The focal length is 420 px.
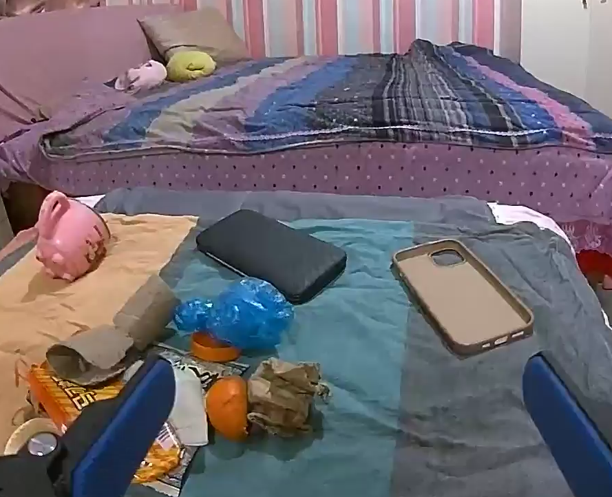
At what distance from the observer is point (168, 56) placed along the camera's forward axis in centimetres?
223.8

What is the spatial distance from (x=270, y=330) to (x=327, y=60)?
6.963 feet

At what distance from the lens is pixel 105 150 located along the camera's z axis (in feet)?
3.617

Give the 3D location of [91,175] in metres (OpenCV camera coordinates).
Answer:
(-0.638, -0.206, 1.131)

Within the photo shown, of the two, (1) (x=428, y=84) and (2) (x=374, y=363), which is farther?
(1) (x=428, y=84)

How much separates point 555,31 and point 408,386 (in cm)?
222.7

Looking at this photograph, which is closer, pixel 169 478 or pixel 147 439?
pixel 147 439

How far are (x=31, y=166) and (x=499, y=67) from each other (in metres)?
1.986

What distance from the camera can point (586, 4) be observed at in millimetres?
1569

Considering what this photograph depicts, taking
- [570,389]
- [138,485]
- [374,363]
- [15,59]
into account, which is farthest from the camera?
[15,59]

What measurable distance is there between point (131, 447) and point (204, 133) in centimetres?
104.0

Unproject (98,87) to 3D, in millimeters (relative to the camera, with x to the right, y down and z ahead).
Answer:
(-850, -631, 1472)

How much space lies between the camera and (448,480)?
0.205 m

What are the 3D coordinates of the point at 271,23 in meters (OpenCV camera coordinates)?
(-0.267, -1.548, 2.637)

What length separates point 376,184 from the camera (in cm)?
93.8

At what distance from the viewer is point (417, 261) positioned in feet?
1.316

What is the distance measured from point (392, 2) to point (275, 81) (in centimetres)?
153.8

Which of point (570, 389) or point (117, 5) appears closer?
point (570, 389)

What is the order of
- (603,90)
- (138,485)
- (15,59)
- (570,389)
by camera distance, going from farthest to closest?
(603,90) > (15,59) > (138,485) > (570,389)

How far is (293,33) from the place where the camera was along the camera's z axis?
8.667 ft

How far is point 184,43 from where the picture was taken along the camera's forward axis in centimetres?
229.6

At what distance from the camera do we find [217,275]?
413 mm

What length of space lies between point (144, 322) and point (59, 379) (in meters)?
0.083
